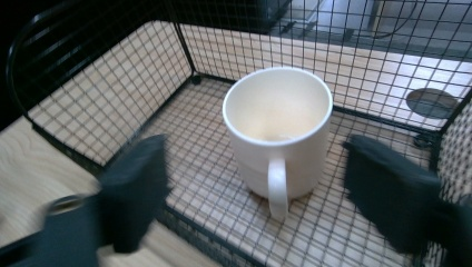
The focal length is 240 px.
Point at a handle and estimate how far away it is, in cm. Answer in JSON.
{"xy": [277, 188], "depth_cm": 15.3}
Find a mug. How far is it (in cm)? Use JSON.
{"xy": [276, 132], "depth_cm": 25.8}
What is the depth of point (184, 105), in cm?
34.6
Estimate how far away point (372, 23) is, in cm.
125.3
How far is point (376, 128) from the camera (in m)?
0.259
